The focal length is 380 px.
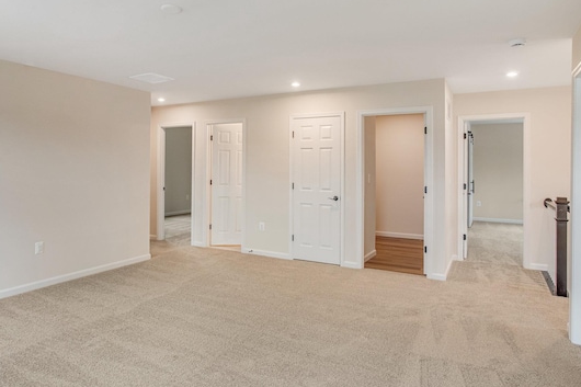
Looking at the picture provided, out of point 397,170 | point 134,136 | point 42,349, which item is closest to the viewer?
point 42,349

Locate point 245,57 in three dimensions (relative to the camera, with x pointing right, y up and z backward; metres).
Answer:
(-0.45, 1.33, -3.73)

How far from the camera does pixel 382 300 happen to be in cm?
381

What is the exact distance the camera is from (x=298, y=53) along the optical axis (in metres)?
3.60

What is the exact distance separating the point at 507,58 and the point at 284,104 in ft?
9.04

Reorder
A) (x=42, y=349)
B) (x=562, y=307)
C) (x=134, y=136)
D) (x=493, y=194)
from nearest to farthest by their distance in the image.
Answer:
(x=42, y=349)
(x=562, y=307)
(x=134, y=136)
(x=493, y=194)

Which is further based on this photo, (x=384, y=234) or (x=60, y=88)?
(x=384, y=234)

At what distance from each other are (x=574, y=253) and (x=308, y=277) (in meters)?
2.58

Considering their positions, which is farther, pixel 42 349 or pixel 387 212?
pixel 387 212

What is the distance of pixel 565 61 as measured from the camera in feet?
13.1

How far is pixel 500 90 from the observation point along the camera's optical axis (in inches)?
209

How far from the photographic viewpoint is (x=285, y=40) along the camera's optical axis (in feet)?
10.6

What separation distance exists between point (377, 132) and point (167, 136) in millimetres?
5330

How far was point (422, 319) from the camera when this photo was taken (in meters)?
3.33

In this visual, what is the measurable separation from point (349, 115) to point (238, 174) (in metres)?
2.24

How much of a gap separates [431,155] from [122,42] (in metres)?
3.56

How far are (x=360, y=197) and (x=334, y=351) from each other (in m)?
2.64

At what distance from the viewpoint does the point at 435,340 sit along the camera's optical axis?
2.92 m

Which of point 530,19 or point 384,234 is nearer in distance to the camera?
point 530,19

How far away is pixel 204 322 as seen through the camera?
314cm

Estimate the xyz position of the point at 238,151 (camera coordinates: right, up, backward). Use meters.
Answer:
(-0.90, 0.71, -6.47)

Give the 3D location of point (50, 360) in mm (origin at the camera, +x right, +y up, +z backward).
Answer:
(-1614, -1122, -2445)

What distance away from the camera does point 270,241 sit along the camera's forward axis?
566 centimetres
